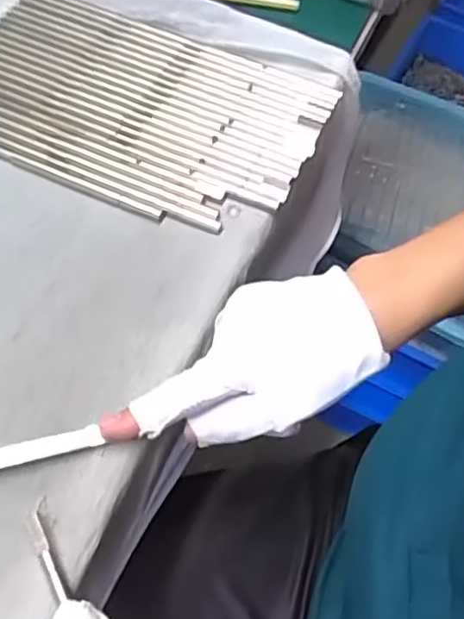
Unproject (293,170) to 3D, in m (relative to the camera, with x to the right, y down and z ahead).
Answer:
(0.038, -0.088, 0.410)

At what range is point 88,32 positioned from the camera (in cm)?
46.3

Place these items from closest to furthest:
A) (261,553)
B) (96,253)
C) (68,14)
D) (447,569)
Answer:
1. (447,569)
2. (96,253)
3. (261,553)
4. (68,14)

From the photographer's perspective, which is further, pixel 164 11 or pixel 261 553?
pixel 164 11

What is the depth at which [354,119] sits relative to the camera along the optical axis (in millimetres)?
509

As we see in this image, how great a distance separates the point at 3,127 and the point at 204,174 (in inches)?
5.44

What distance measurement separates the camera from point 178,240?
1.229ft

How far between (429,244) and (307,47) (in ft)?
0.71

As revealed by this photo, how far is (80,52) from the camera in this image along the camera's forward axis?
45.0cm

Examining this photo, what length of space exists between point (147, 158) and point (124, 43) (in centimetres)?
11.5

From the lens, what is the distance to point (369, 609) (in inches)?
8.99

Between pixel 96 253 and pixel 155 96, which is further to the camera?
pixel 155 96

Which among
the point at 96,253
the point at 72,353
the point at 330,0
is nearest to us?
the point at 72,353

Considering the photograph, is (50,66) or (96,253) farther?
(50,66)

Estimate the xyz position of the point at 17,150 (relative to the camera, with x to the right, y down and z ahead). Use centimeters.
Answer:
(-14.0, -10.1, 39.7)

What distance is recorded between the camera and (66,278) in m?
0.35

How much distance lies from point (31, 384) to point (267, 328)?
127mm

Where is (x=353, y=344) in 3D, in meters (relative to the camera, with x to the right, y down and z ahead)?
(0.058, 0.018, 0.298)

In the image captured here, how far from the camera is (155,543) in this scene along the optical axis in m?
0.39

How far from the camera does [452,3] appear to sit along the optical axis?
1.50 m

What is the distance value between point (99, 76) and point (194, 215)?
0.14 meters

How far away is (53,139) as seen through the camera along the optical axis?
0.40 m

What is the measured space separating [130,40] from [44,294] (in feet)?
0.74
